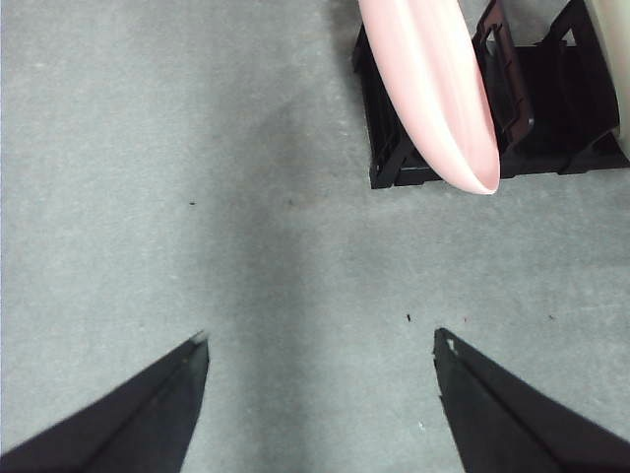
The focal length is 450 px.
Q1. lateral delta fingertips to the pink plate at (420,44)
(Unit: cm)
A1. right by 4.9 cm

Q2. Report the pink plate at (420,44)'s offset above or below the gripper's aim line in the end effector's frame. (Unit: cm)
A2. up by 8.3 cm

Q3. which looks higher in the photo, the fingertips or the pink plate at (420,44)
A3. the pink plate at (420,44)

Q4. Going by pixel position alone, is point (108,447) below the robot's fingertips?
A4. yes

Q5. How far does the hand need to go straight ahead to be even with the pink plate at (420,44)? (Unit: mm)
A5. 144 mm

